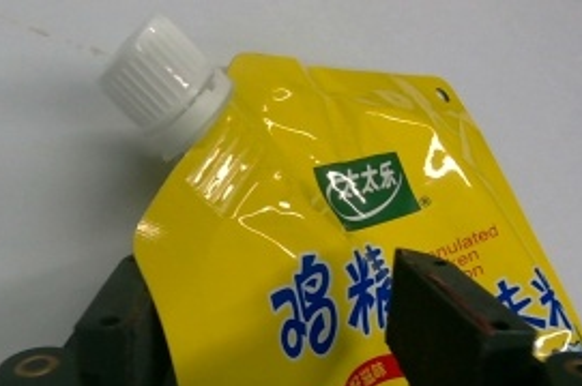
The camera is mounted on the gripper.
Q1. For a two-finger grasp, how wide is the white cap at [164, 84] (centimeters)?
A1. The white cap at [164, 84]: about 2.4 centimeters.

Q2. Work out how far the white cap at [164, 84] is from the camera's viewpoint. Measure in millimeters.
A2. The white cap at [164, 84] sits about 97 millimeters away.

